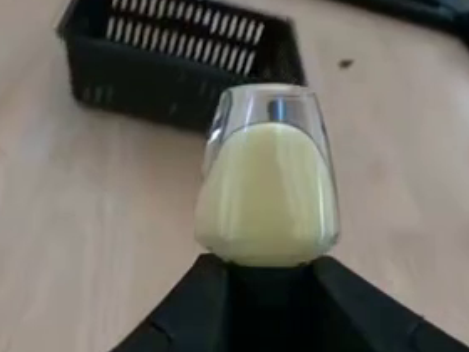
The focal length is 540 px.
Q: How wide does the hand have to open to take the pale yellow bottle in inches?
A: 0.9 in
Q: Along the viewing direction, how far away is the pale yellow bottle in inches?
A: 3.6 in
